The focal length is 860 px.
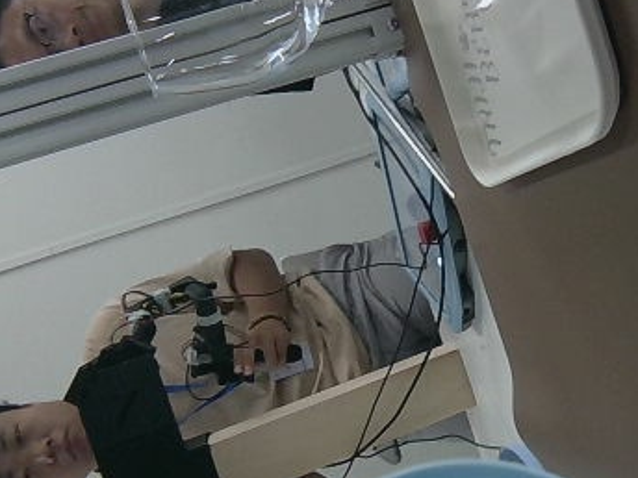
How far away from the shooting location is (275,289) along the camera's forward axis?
1.656m

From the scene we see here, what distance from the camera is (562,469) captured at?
636 mm

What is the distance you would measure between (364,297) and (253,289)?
0.215 m

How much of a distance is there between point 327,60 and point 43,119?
20.8cm

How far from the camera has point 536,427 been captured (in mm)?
659

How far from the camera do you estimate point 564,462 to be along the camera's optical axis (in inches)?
24.67

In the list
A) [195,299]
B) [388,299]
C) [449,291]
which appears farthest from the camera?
[388,299]

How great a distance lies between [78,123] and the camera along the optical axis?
64.4 cm

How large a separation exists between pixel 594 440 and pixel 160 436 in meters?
0.801

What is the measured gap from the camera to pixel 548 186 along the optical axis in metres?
0.500

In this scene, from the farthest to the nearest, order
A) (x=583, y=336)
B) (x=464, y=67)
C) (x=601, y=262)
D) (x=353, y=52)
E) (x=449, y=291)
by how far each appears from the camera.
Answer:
1. (x=449, y=291)
2. (x=353, y=52)
3. (x=464, y=67)
4. (x=583, y=336)
5. (x=601, y=262)

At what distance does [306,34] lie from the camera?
0.482m

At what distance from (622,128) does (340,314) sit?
1.222 m

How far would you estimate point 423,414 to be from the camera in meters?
1.270

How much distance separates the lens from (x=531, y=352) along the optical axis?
62.6 cm

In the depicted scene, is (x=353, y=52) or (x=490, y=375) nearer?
(x=353, y=52)

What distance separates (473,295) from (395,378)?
237 mm

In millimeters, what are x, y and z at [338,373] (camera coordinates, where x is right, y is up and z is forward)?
(35, -244, 1562)

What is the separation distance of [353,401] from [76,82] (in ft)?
2.463

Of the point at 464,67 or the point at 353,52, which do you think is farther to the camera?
the point at 353,52

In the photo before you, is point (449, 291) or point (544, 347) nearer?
point (544, 347)

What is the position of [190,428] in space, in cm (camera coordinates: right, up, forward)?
(-22.0, -32.6, 149.3)

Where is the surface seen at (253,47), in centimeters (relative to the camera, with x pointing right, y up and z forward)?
(-3.4, 10.2, 47.5)
